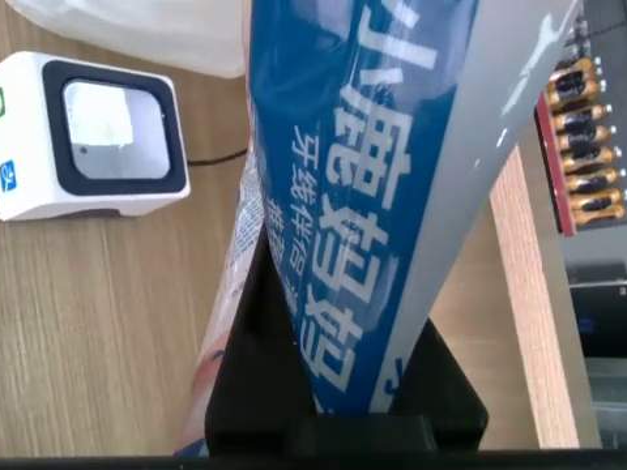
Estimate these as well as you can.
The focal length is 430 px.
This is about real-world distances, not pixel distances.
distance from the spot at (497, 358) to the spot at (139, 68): 38 cm
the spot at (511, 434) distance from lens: 34 cm
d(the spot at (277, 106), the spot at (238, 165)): 39 cm
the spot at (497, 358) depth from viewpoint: 35 cm
